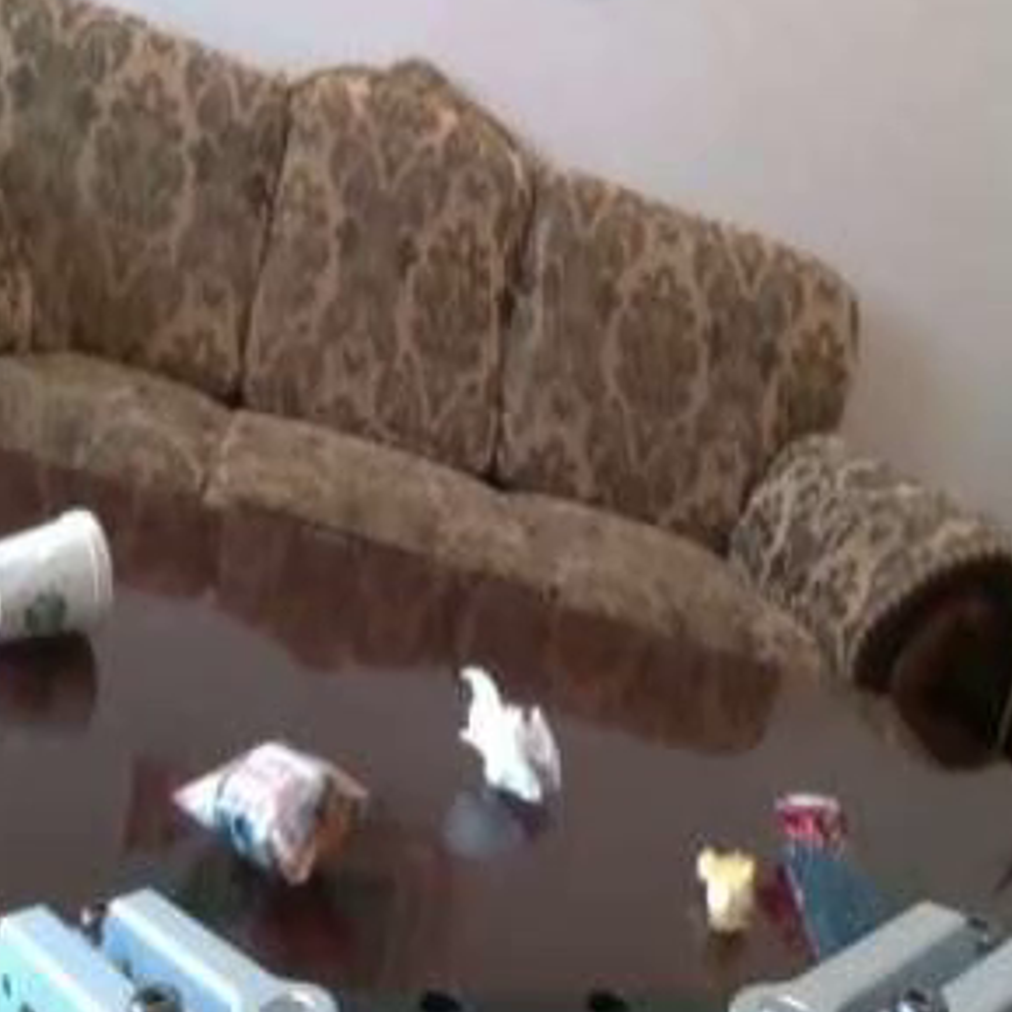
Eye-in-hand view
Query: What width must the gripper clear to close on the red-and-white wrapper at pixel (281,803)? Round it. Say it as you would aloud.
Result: Nine centimetres
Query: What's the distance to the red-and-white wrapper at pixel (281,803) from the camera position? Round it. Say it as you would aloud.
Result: Seventy-one centimetres
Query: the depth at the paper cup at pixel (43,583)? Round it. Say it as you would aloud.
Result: Eighty-nine centimetres
